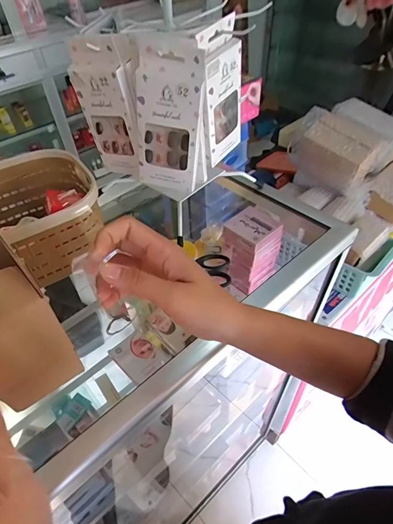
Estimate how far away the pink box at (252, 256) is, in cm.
63.5
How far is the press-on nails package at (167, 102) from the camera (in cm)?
36.9
